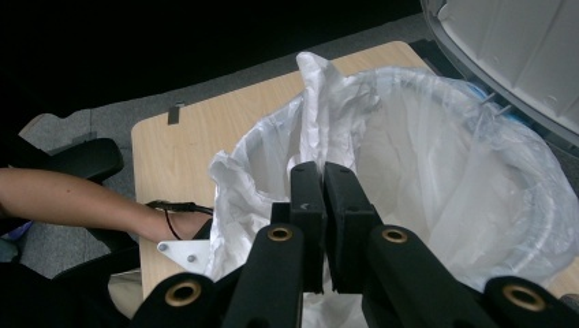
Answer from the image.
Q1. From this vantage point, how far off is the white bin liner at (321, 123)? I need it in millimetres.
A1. 124

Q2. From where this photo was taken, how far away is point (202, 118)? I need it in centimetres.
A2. 57.3

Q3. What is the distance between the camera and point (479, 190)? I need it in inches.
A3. 9.4

